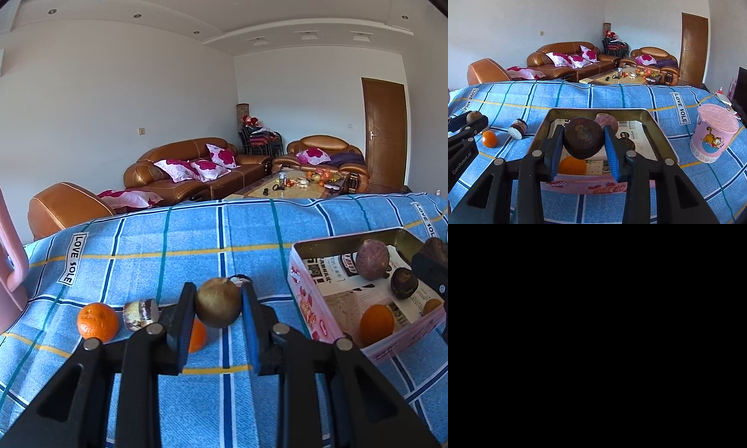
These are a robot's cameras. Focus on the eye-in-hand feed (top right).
Prompt: width of the dark brown round fruit at 584,139? Tell me briefly.
Response: About 0.035 metres, judging by the image.

Prompt: Roughly how far is the open tin at 656,131 from the dark brown round fruit at 584,139 in the actual scene? Tell me briefly.
Response: My estimate is 0.166 metres.

Prompt: Let me know the depth of the open tin at 656,131. Tell me briefly.
Response: I'd say 0.200 metres.

